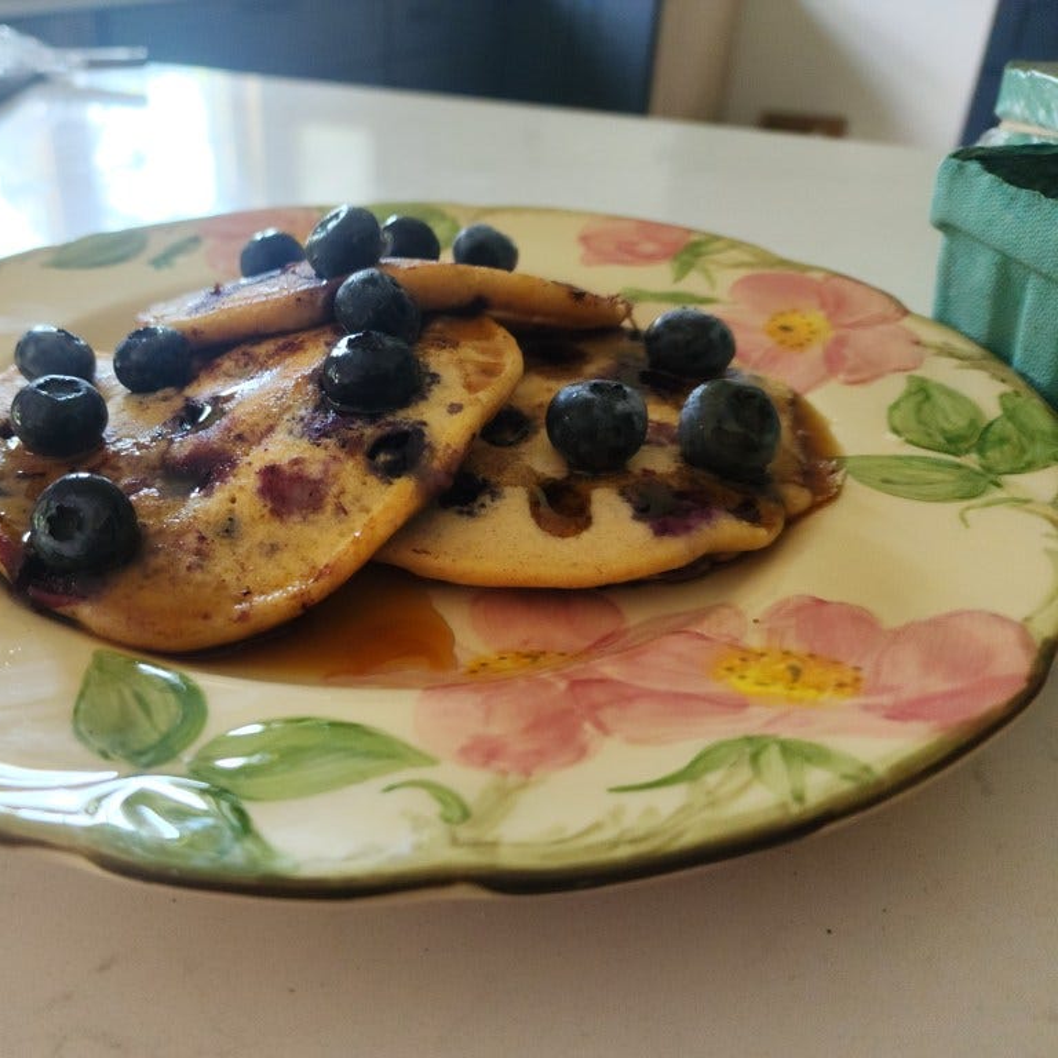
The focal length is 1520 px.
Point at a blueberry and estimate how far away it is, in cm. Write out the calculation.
Position in the image: (83, 524)
Edge pixels: (30, 525), (135, 524)
Size in pixels = √((135 - 30)² + (525 - 524)²) = 105 px
Actual size ≈ 1.6 cm
Depth = focal length · actual size / size in pixels = 1520 · 1.6 / 105 = 23.2 cm
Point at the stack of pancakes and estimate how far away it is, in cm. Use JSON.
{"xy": [360, 477], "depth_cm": 23.9}
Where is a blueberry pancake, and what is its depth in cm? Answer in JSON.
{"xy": [216, 481], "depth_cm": 24.6}
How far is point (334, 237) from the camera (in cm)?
27.2
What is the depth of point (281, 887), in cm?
17.0
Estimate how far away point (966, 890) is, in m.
0.192
